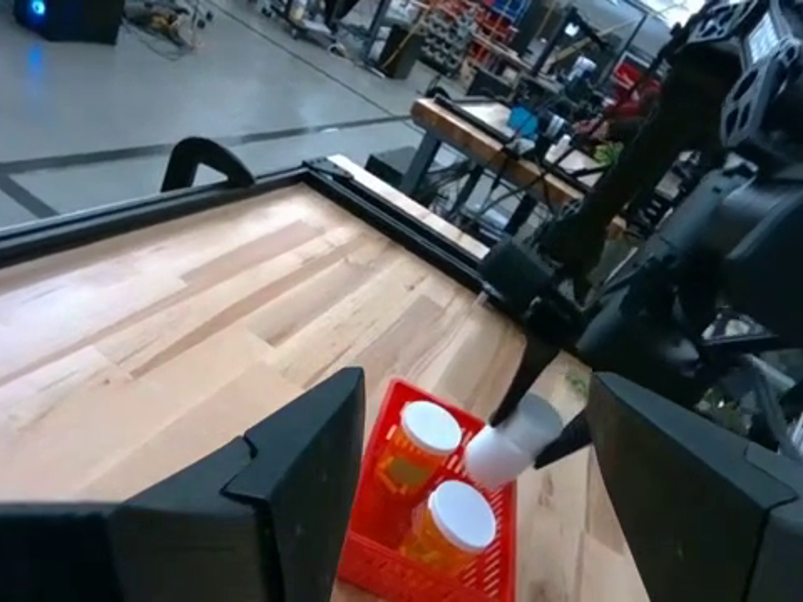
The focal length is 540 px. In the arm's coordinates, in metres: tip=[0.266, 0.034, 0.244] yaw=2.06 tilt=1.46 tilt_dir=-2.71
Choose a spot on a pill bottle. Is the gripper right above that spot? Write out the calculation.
Pill bottle: pixel (452, 534)
Spot straight below the gripper: below the image
Offset right in the image ≈ 0.089 m
Offset up in the image ≈ 0.131 m
Image right, in the arm's axes = (cos(yaw), sin(yaw)) = (cos(2.06), sin(2.06)) = (-0.470, 0.883)
Image up, in the arm's axes = (-sin(yaw), cos(yaw)) = (-0.883, -0.470)
Move = offset right × image right + offset up × image up = 0.089 × (-0.470, 0.883) + 0.131 × (-0.883, -0.470) = (-0.158, 0.017) m
Target = tip + move = (0.266, 0.034) + (-0.158, 0.017) = (0.108, 0.051) m
Length of the move = √((-0.158)² + 0.017²) = 0.159 m
Lined up (within 0.02 m)? 0.159 ≥ 0.02, so no
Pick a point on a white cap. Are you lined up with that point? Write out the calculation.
White cap: pixel (429, 425)
Spot straight below the gripper: below the image
Offset right in the image ≈ 0.071 m
Offset up in the image ≈ 0.216 m
Image right, in the arm's axes = (cos(yaw), sin(yaw)) = (cos(2.06), sin(2.06)) = (-0.470, 0.883)
Image up, in the arm's axes = (-sin(yaw), cos(yaw)) = (-0.883, -0.470)
Move = offset right × image right + offset up × image up = 0.071 × (-0.470, 0.883) + 0.216 × (-0.883, -0.470) = (-0.224, -0.039) m
Target = tip + move = (0.266, 0.034) + (-0.224, -0.039) = (0.042, -0.005) m
Length of the move = √((-0.224)² + (-0.039)²) = 0.227 m
Lined up (within 0.02 m)? 0.227 ≥ 0.02, so no
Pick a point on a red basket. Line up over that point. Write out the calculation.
Red basket: pixel (377, 569)
Spot straight below the gripper: below the image
Offset right in the image ≈ 0.058 m
Offset up in the image ≈ 0.122 m
Image right, in the arm's axes = (cos(yaw), sin(yaw)) = (cos(2.06), sin(2.06)) = (-0.470, 0.883)
Image up, in the arm's axes = (-sin(yaw), cos(yaw)) = (-0.883, -0.470)
Move = offset right × image right + offset up × image up = 0.058 × (-0.470, 0.883) + 0.122 × (-0.883, -0.470) = (-0.135, -0.006) m
Target = tip + move = (0.266, 0.034) + (-0.135, -0.006) = (0.131, 0.028) m
Length of the move = √((-0.135)² + (-0.006)²) = 0.135 m
Lined up before moving (within 0.02 m)? 0.135 ≥ 0.02, so no
